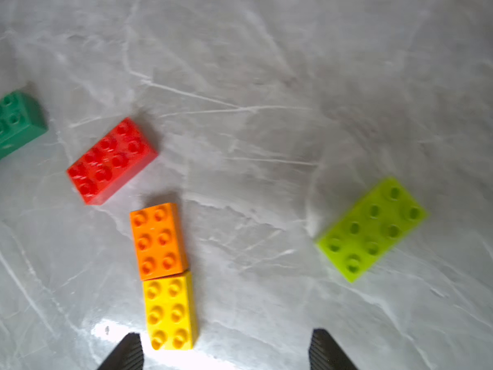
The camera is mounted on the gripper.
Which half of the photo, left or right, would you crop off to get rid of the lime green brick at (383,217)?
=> right
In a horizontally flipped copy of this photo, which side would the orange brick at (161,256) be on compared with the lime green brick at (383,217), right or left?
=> right
